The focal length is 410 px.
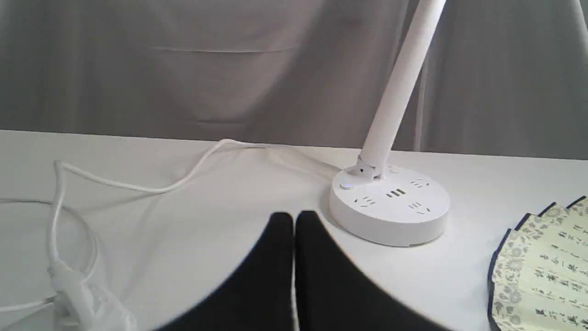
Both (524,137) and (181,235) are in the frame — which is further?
(524,137)

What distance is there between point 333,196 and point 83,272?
283 millimetres

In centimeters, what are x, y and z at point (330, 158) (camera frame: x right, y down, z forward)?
(6.8, 2.8, 67.1)

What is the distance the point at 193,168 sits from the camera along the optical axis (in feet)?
2.03

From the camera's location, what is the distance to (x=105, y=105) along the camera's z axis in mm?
1515

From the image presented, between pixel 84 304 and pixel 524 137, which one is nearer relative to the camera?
pixel 84 304

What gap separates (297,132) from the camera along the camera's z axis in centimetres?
151.6

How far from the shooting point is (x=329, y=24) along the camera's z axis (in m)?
1.38

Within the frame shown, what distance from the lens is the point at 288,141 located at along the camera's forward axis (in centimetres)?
153.3

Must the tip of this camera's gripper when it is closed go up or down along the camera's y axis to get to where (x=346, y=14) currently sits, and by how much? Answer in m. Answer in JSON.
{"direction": "up", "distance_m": 0.445}

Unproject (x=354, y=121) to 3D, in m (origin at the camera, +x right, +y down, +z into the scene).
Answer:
(0.232, -0.070, 1.470)

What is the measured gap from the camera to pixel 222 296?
72 millimetres

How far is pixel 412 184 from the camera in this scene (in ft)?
1.76

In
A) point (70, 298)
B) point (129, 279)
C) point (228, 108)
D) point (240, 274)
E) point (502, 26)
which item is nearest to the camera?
point (240, 274)

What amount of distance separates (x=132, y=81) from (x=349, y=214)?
4.015 feet

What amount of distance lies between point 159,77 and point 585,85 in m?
1.38

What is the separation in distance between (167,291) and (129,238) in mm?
100

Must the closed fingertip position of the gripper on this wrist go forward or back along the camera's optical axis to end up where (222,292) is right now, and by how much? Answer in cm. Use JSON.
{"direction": "back", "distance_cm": 4.7}

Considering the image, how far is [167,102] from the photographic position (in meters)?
1.51

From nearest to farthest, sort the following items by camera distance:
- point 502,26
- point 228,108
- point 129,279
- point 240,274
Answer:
point 240,274
point 129,279
point 502,26
point 228,108

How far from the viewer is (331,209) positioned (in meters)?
0.52

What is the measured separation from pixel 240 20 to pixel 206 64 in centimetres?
19.7

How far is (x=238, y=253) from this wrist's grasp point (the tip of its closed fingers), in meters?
0.34

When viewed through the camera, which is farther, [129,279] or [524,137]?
[524,137]

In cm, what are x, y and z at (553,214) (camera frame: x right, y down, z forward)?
(34.2, 9.4, 54.0)

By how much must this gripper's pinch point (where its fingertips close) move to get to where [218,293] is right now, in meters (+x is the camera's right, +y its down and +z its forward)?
(-0.014, -0.002, -0.048)

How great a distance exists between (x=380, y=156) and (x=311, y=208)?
11.0cm
